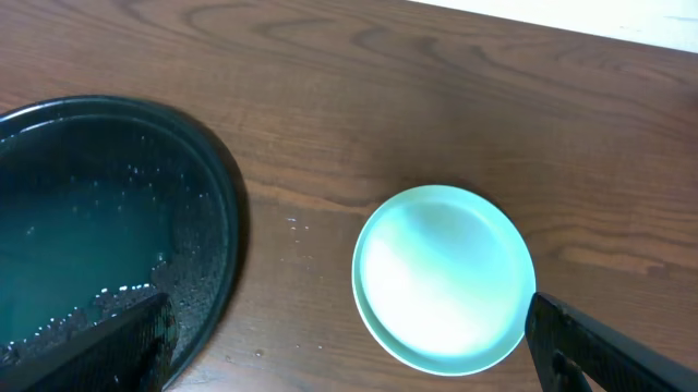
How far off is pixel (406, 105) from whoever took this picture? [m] About 0.453 m.
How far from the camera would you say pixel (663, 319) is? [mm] About 375 mm.
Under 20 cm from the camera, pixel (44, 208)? No.
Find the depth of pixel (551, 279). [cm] About 38.4 cm.
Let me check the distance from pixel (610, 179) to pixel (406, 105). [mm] About 267 mm.
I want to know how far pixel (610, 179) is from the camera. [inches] About 17.0 in.
